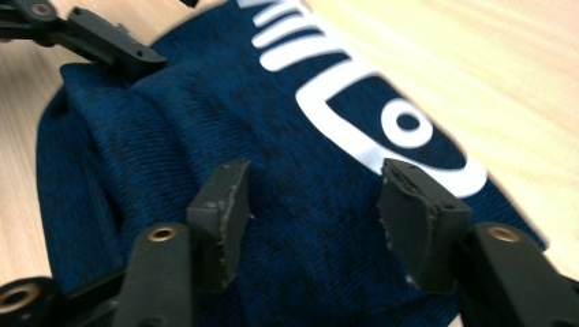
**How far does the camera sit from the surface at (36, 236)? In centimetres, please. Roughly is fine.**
16 centimetres

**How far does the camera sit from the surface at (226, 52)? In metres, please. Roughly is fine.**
0.18 metres

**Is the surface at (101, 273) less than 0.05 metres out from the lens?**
no

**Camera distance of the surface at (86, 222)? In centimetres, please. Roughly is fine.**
14 centimetres

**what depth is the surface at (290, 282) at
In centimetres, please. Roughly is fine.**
10 centimetres

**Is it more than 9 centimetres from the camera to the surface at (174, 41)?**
yes

